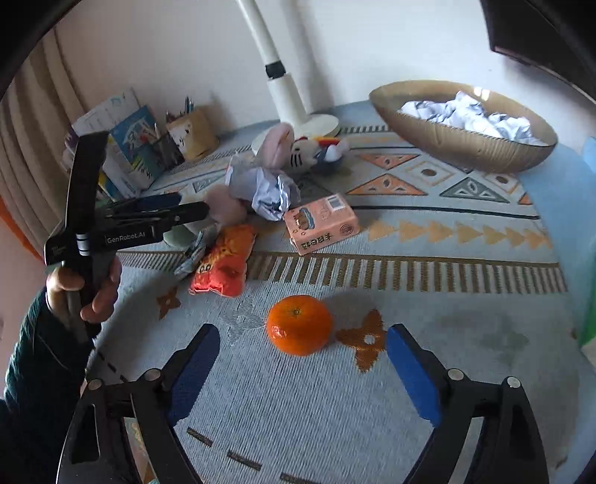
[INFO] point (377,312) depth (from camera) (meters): 0.155
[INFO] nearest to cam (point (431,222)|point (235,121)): point (431,222)
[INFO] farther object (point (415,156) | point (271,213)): point (415,156)
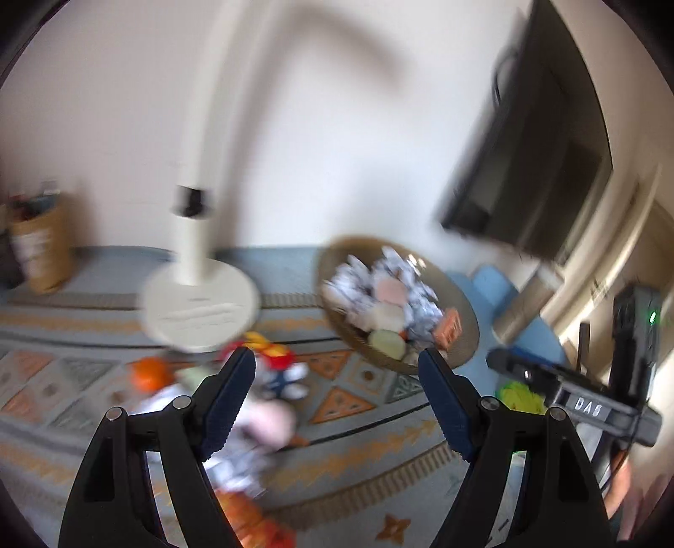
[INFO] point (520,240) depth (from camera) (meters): 0.497
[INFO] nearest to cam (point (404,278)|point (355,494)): point (355,494)
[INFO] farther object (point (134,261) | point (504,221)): point (504,221)
